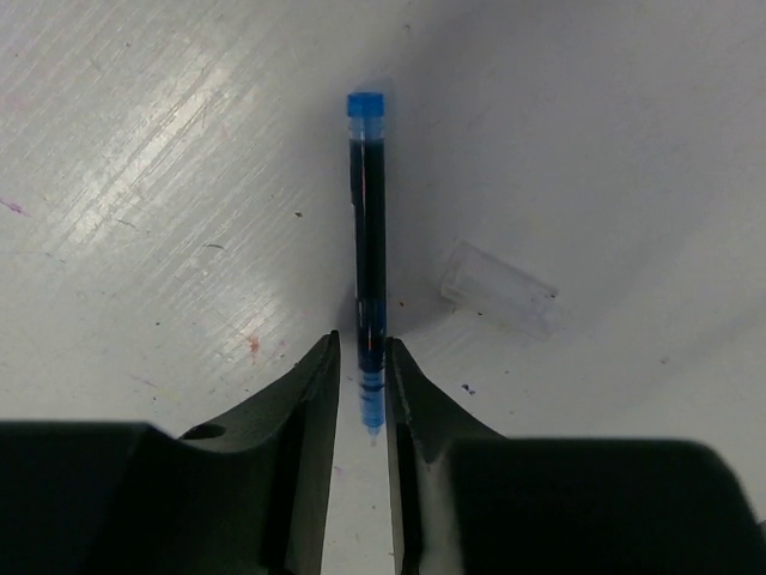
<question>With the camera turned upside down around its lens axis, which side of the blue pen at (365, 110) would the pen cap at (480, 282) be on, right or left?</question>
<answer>Left.</answer>
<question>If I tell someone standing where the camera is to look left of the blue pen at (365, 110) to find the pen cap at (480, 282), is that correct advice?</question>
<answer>No.</answer>
